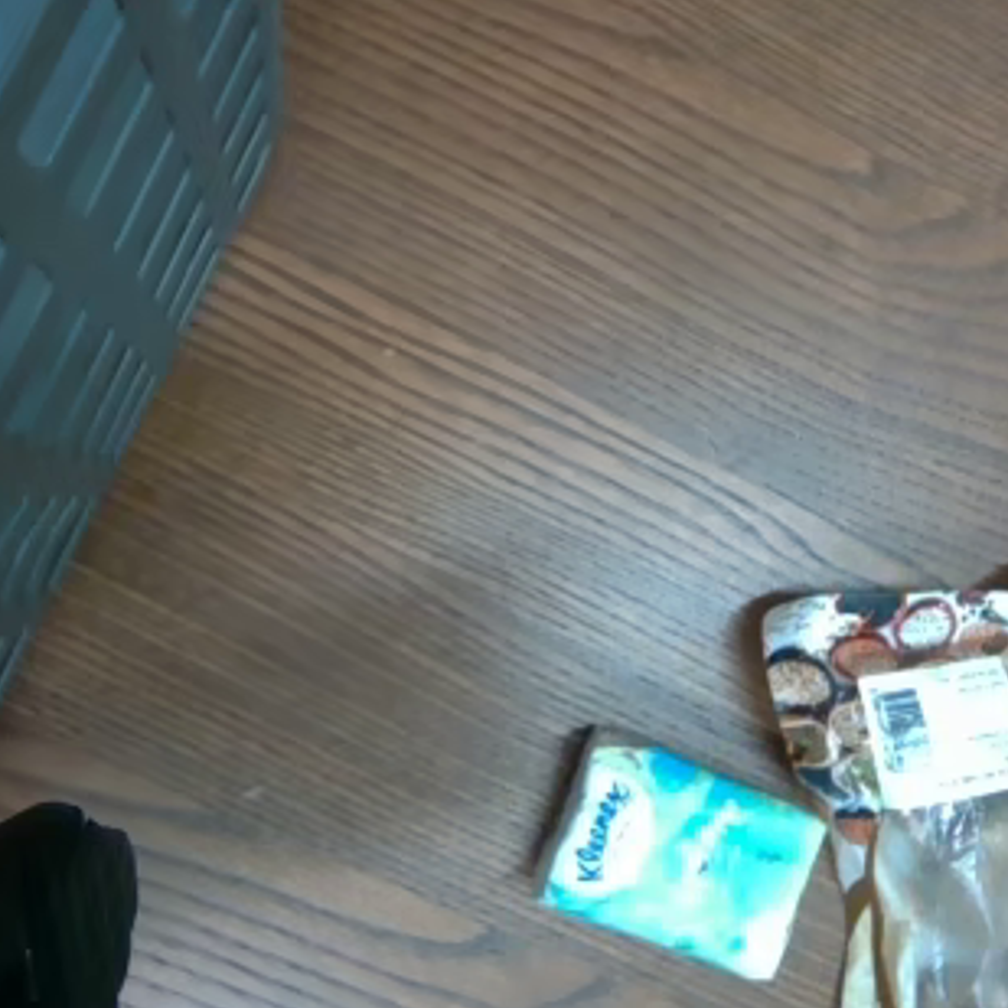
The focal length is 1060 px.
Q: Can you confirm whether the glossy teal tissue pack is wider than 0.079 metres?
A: No
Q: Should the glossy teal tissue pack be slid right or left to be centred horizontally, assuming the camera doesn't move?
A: Left
